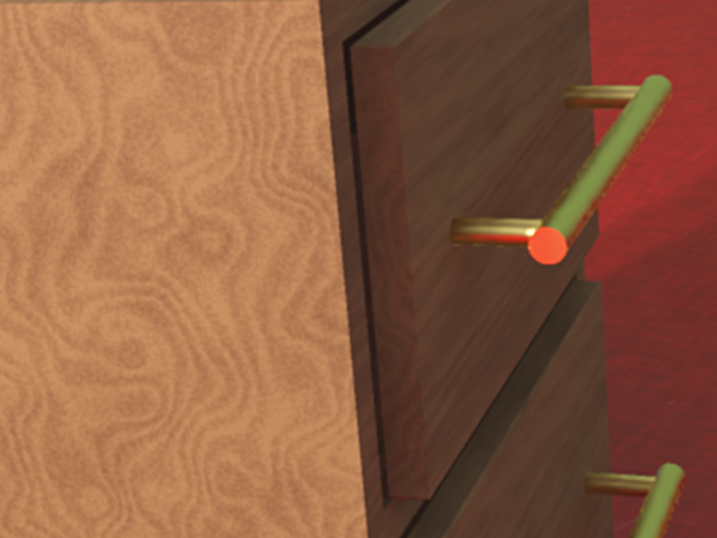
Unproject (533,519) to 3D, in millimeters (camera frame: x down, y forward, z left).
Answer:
(84, 677, -59)

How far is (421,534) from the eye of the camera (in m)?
0.582

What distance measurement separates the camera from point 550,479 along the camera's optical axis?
0.698 meters

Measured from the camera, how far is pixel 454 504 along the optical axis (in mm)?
599

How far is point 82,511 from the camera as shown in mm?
577

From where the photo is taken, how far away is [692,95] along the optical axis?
60.54 inches

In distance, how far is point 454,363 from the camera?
0.581 m

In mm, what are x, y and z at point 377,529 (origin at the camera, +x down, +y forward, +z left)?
(72, 556, -5)

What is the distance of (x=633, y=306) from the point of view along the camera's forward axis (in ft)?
3.729

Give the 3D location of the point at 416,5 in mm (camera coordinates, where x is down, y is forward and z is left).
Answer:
(-74, 559, -16)

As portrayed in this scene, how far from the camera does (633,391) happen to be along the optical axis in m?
1.027

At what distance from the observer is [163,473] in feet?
1.847
